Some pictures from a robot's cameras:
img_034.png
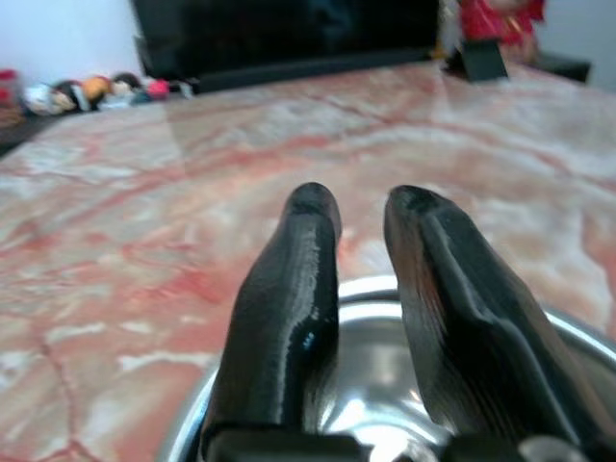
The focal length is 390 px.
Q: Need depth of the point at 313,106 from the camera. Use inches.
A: 24.8
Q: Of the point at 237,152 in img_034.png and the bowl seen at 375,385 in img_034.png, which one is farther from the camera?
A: point at 237,152 in img_034.png
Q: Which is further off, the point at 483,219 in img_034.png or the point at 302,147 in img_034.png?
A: point at 302,147 in img_034.png
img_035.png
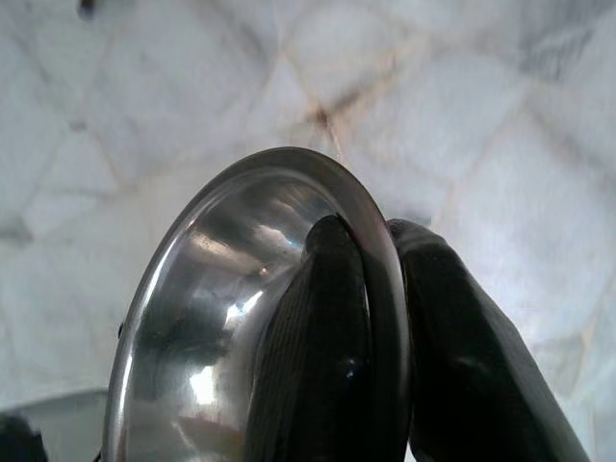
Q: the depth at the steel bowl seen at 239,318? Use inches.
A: 6.1
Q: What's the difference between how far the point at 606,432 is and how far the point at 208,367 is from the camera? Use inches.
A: 18.0
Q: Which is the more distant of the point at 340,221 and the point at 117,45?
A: point at 117,45
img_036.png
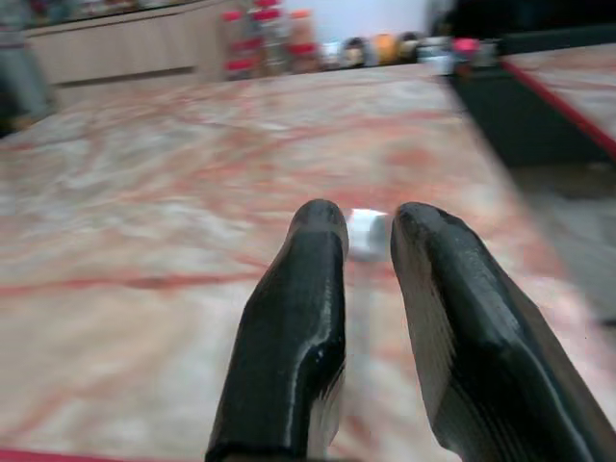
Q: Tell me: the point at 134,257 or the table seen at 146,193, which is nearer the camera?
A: point at 134,257
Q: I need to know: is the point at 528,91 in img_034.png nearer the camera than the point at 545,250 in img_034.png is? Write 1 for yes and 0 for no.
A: 0
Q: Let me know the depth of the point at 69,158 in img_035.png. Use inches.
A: 31.4
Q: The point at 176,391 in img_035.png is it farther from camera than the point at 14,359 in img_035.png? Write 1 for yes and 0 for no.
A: 0
